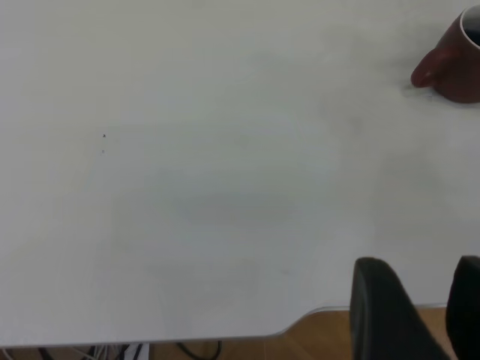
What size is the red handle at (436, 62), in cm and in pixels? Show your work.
True span ≈ 5.8 cm
Edges: (415, 85), (450, 47)
Span in the image = √((450 − 415)² + (85 − 47)²) = 52 px
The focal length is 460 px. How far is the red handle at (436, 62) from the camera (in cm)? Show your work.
Depth = focal length × true span / span in the image = 460 × 5.8 / 52 = 51.3 cm
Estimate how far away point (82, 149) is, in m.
0.54
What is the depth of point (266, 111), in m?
0.57
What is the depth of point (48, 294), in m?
0.47
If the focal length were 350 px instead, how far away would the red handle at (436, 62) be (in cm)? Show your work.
Depth = focal length × true span / span in the image = 350 × 5.8 / 52 = 39.0 cm
